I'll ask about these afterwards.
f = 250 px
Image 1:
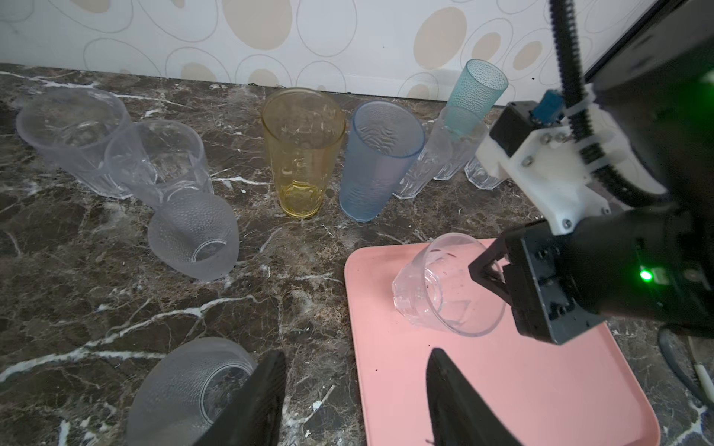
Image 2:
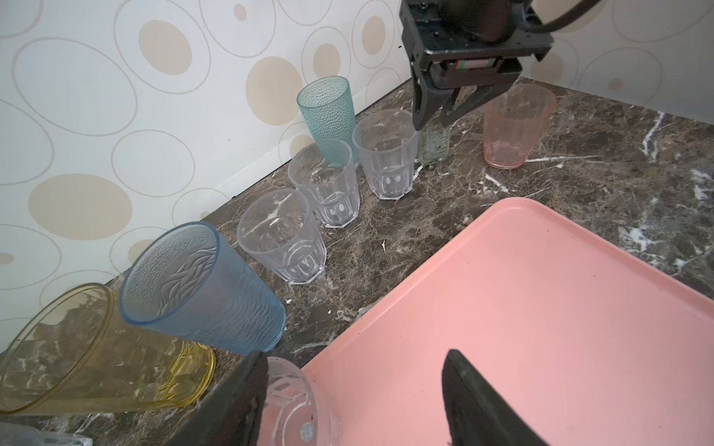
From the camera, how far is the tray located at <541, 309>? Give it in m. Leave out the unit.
0.239

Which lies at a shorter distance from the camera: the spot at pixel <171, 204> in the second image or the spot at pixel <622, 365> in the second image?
spot at pixel <622, 365> in the second image

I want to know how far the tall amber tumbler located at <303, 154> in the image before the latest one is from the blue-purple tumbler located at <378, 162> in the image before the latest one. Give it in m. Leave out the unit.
0.076

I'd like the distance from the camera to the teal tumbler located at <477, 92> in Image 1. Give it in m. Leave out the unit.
0.419

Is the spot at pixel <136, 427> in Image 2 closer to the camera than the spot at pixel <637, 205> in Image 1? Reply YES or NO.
NO.

